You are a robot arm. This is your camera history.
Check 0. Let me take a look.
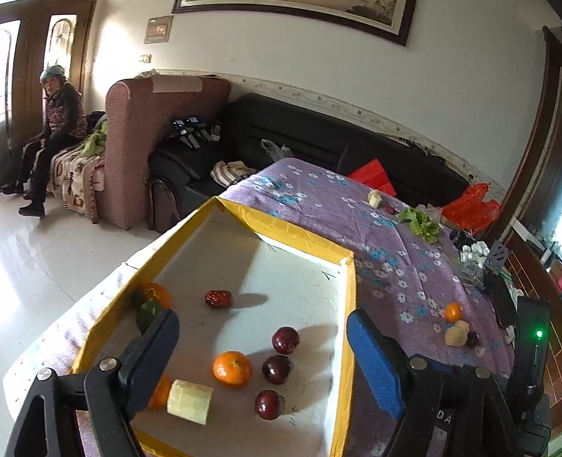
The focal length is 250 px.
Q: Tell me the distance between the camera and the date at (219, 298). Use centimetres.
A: The distance from the camera to the date at (219, 298) is 25.4 centimeters.
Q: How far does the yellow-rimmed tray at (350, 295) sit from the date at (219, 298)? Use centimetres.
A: The yellow-rimmed tray at (350, 295) lies at a distance from the date at (219, 298) of about 16.0 centimeters.
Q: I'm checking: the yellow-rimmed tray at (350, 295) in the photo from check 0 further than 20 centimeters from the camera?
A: Yes
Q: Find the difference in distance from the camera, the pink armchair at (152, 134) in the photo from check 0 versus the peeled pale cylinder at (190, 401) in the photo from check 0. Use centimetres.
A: The depth gap between the peeled pale cylinder at (190, 401) in the photo from check 0 and the farther pink armchair at (152, 134) in the photo from check 0 is 100.4 centimeters.
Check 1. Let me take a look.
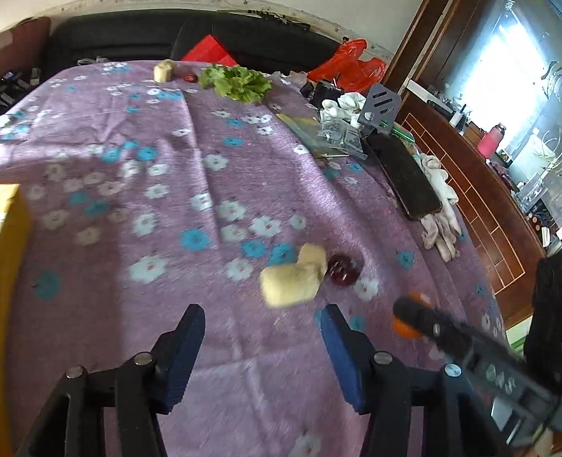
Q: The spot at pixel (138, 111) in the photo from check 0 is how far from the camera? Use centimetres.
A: The range from the camera to the spot at pixel (138, 111) in the photo from check 0 is 97.0 centimeters.
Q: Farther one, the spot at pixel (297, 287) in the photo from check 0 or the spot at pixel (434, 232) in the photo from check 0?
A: Depth comparison of the spot at pixel (297, 287) in the photo from check 0 and the spot at pixel (434, 232) in the photo from check 0: the farther is the spot at pixel (434, 232) in the photo from check 0.
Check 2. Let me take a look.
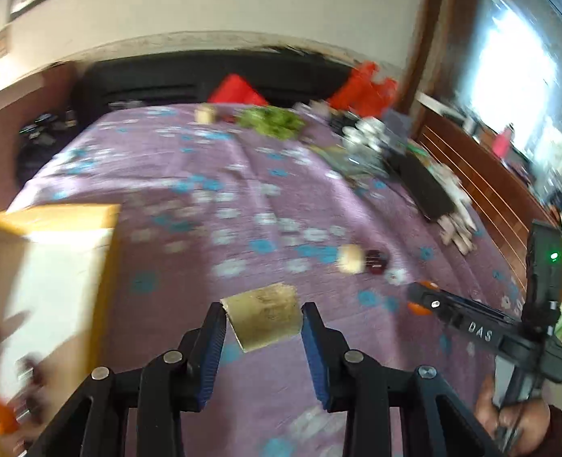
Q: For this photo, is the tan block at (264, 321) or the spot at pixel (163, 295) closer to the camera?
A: Checking the tan block at (264, 321) against the spot at pixel (163, 295), the one with less depth is the tan block at (264, 321).
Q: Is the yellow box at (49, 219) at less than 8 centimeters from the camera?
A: No
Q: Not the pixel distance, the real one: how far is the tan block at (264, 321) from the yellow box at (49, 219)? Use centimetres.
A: The distance from the tan block at (264, 321) to the yellow box at (49, 219) is 26.8 centimeters.
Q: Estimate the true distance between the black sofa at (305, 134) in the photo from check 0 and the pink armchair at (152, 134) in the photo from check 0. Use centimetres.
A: Measured point to point, the black sofa at (305, 134) in the photo from check 0 and the pink armchair at (152, 134) in the photo from check 0 are 92.0 centimeters apart.
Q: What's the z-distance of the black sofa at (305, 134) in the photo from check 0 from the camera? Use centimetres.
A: The z-distance from the camera to the black sofa at (305, 134) in the photo from check 0 is 151.1 centimeters.
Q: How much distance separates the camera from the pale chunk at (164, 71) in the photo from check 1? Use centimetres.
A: The pale chunk at (164, 71) in the photo from check 1 lies at roughly 34.5 centimeters from the camera.
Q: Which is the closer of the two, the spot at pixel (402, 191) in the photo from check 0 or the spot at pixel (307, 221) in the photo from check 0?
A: For the spot at pixel (402, 191) in the photo from check 0 versus the spot at pixel (307, 221) in the photo from check 0, closer to the camera is the spot at pixel (307, 221) in the photo from check 0.
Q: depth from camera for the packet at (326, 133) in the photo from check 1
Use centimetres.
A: The range from the camera to the packet at (326, 133) in the photo from check 1 is 33.1 centimeters.
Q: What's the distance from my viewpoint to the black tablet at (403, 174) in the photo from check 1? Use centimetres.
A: The camera's distance to the black tablet at (403, 174) in the photo from check 1 comes out to 34.8 centimeters.
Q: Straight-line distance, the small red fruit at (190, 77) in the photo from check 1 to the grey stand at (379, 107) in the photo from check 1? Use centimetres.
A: distance from the small red fruit at (190, 77) in the photo from check 1 to the grey stand at (379, 107) in the photo from check 1 is roughly 33.3 centimeters
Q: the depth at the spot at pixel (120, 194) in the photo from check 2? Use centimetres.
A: Along the camera's viewing axis, the spot at pixel (120, 194) in the photo from check 2 is 27.9 centimeters out.
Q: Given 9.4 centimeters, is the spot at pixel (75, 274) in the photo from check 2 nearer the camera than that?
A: No
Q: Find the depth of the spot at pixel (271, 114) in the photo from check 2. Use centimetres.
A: As far as I can tell, the spot at pixel (271, 114) in the photo from check 2 is 47.3 centimeters from the camera.
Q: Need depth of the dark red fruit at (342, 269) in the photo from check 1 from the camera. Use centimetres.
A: The camera's distance to the dark red fruit at (342, 269) in the photo from check 1 comes out to 20.0 centimeters.
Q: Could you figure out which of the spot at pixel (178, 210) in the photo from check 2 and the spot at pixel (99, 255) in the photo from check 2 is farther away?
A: As for the spot at pixel (178, 210) in the photo from check 2 and the spot at pixel (99, 255) in the photo from check 2, the farther away is the spot at pixel (178, 210) in the photo from check 2.
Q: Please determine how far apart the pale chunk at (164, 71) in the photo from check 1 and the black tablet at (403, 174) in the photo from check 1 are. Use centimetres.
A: The straight-line distance between the pale chunk at (164, 71) in the photo from check 1 and the black tablet at (403, 174) in the photo from check 1 is 44.0 centimeters.
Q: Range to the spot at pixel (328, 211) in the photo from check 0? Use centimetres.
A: The z-distance from the camera to the spot at pixel (328, 211) in the photo from check 0 is 54.8 centimeters.
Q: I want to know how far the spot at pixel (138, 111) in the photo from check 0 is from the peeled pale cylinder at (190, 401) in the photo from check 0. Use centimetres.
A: The spot at pixel (138, 111) in the photo from check 0 and the peeled pale cylinder at (190, 401) in the photo from check 0 are 125.5 centimeters apart.
